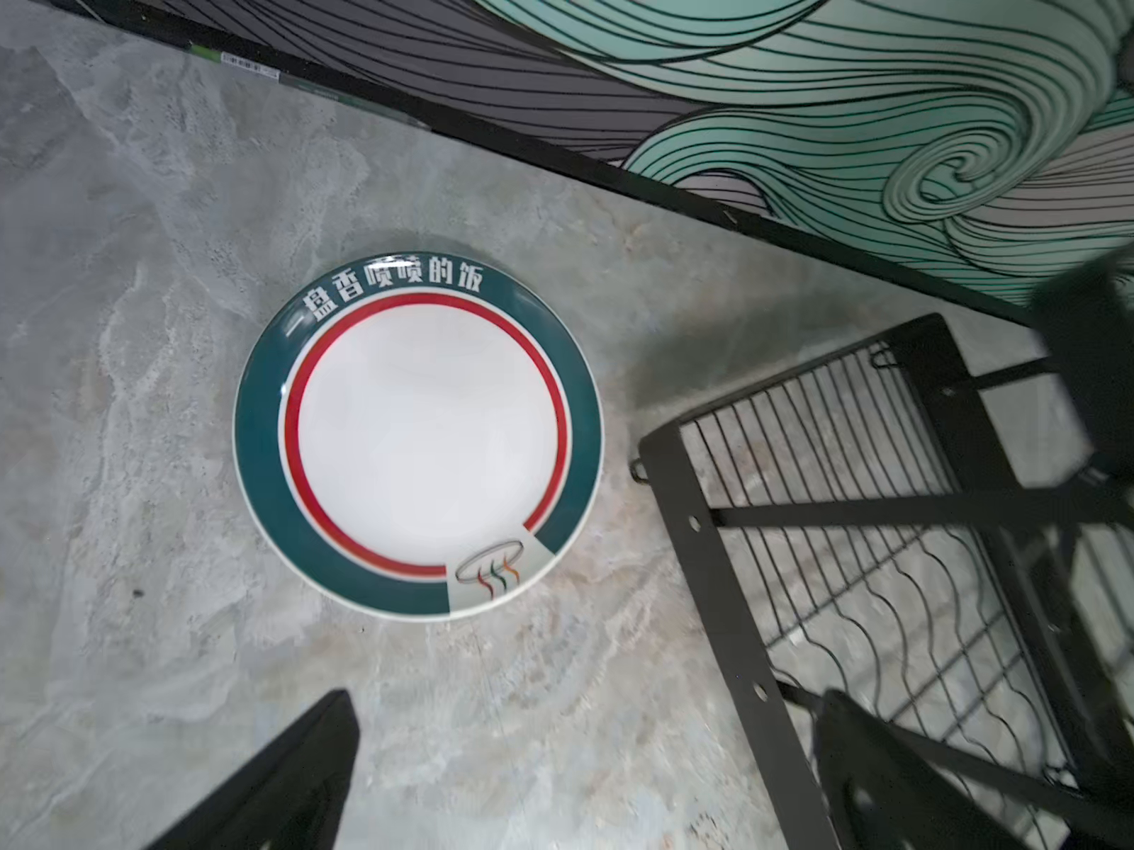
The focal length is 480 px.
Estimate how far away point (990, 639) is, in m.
0.411
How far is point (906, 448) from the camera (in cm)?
42.7
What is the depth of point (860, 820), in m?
0.081
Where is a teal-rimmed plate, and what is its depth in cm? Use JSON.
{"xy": [423, 433], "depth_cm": 28.9}
